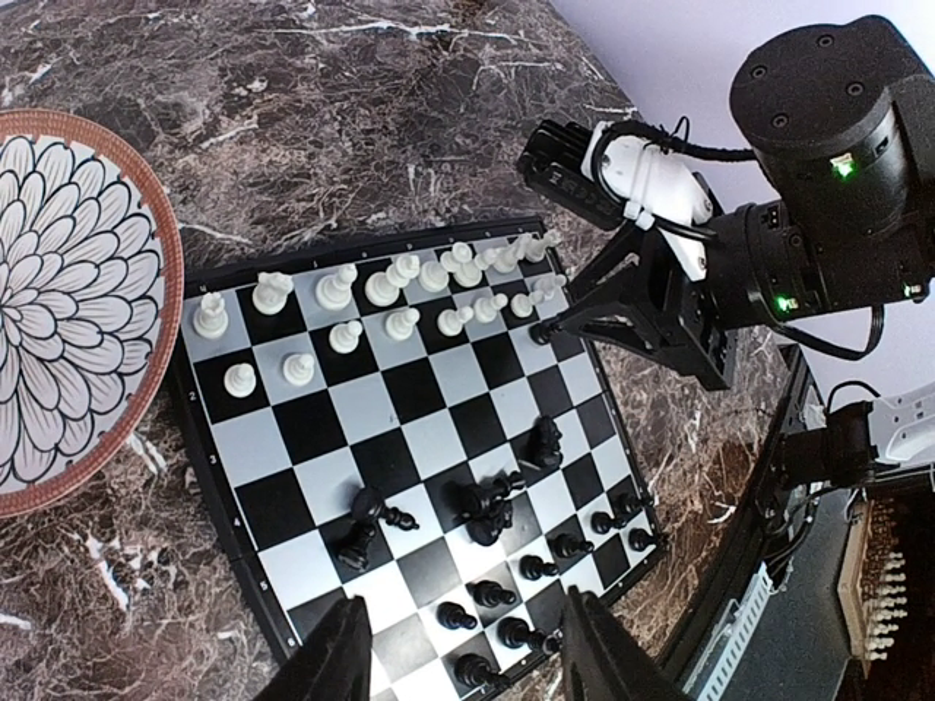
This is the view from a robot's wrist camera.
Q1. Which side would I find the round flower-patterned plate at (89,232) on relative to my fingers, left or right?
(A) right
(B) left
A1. (B) left

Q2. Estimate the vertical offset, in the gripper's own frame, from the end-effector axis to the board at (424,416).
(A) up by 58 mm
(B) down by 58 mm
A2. (B) down by 58 mm

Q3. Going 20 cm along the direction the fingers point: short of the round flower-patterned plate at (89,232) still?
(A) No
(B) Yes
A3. (A) No

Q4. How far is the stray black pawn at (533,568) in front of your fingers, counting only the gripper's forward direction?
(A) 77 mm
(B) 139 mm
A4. (B) 139 mm

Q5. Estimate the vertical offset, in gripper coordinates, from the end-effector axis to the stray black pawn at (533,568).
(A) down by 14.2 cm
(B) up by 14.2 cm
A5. (A) down by 14.2 cm

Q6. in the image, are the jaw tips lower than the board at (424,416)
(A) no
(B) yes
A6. (B) yes

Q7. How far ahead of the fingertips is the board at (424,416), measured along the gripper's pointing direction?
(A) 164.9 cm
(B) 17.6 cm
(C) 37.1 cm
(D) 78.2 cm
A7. (B) 17.6 cm

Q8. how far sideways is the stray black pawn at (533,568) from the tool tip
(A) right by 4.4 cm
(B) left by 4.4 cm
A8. (A) right by 4.4 cm

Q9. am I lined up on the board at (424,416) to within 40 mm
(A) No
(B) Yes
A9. (A) No

